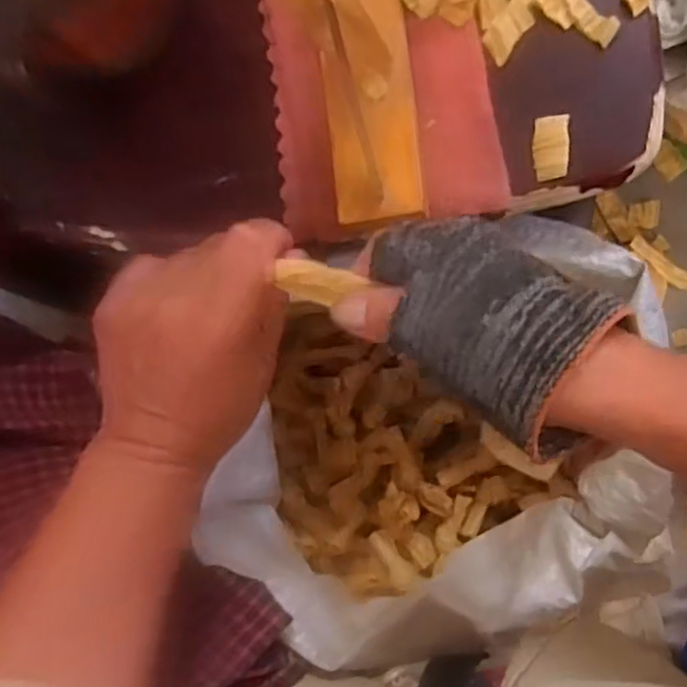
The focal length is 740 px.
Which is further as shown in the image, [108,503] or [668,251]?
[668,251]

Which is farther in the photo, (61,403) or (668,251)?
(668,251)

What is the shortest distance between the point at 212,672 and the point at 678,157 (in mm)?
669

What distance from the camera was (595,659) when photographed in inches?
13.63

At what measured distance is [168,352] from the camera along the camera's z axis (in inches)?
14.01

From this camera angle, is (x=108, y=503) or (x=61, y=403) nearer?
(x=108, y=503)

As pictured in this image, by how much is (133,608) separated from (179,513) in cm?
4.3

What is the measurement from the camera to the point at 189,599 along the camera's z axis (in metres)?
0.434

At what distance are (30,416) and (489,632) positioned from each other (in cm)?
30.5

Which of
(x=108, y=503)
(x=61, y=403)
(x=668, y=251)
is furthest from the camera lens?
(x=668, y=251)

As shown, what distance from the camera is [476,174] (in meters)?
0.403

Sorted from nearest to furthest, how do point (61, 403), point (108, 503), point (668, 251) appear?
point (108, 503) → point (61, 403) → point (668, 251)

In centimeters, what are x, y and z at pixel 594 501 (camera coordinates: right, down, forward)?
(16.0, 10.1, 44.4)

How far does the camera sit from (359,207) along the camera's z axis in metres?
0.401

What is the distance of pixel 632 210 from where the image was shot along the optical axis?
783 mm

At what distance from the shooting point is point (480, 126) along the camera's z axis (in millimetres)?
405

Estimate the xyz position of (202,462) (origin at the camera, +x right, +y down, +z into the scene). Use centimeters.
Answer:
(-6.1, 5.6, 36.8)

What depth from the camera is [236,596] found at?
444mm

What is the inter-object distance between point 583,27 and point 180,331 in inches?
10.43

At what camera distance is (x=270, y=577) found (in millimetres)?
477

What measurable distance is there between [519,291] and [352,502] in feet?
1.169

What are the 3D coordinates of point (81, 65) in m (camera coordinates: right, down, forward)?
(-0.132, -0.148, 0.446)

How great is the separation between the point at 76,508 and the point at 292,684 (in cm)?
18.0
